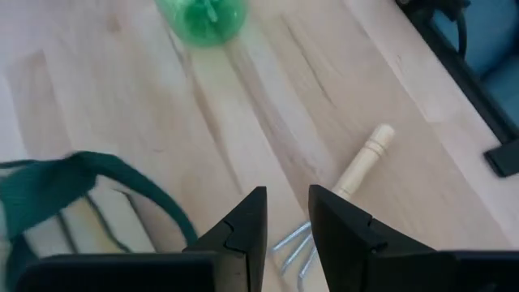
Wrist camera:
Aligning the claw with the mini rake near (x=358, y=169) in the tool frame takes 7.3 cm right and 4.0 cm down.
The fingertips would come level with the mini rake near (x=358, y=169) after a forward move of 11.2 cm.
